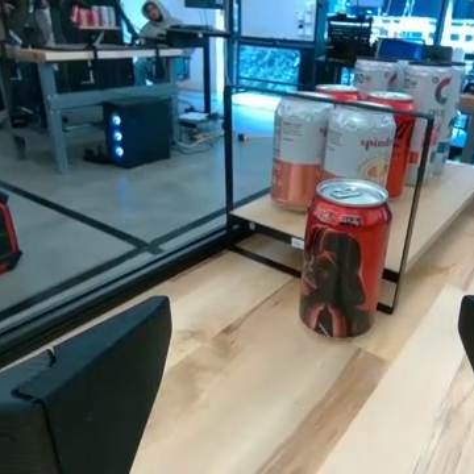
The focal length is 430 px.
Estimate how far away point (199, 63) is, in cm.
402.7
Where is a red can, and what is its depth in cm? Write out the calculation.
Pixel: (345, 258)
Edge pixels: (331, 336), (355, 178)
Span in pixels = √((355 - 331)² + (336 - 178)²) = 160 px
Physical span ≈ 12.7 cm
Depth = focal length · physical span / span in pixels = 430 · 12.7 / 160 = 34.1 cm
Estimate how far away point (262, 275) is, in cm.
42.6
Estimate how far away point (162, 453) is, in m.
0.245
